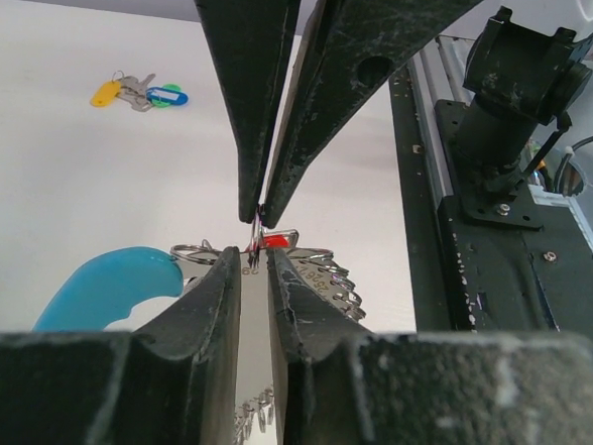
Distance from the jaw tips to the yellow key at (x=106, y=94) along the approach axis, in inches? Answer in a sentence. In the pointing direction, the distance still to close between the jaws and the yellow key at (x=106, y=94) is 13.1 in.
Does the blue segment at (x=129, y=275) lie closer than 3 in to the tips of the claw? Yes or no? Yes
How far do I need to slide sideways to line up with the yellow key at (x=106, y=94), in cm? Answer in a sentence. In the left-right direction, the yellow key at (x=106, y=94) is displaced from the claw by 17.1 cm left.
